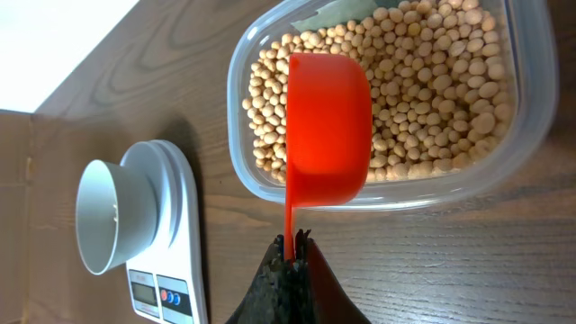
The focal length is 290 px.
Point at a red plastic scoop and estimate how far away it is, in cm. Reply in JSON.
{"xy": [328, 122], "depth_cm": 9.4}
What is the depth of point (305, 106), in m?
0.095
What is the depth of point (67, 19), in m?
0.487
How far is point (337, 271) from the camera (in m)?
0.221
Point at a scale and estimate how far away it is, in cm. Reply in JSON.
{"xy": [165, 269], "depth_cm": 33.2}
